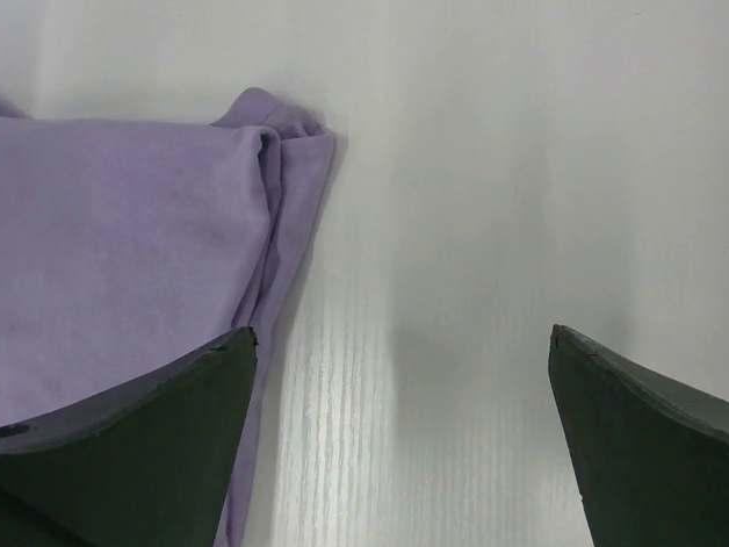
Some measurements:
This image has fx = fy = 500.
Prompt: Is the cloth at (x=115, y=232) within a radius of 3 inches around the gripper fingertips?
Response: No

